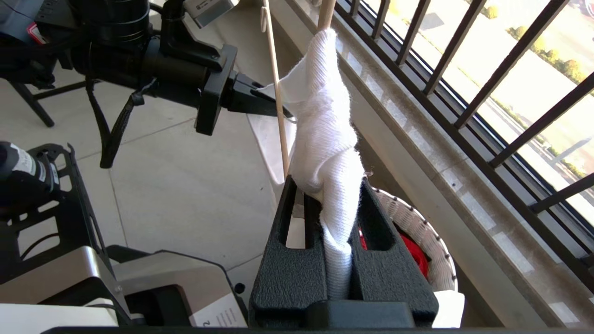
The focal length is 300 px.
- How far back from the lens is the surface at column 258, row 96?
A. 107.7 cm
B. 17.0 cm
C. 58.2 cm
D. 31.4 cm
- D. 31.4 cm
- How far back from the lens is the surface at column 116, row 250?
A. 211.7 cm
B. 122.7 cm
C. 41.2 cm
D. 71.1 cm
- D. 71.1 cm
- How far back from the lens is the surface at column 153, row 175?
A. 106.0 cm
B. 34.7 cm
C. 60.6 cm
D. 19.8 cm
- A. 106.0 cm
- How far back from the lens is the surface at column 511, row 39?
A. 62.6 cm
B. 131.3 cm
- A. 62.6 cm
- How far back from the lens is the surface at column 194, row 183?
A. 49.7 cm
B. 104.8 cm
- B. 104.8 cm
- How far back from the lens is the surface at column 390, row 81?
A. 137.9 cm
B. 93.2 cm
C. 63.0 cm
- B. 93.2 cm
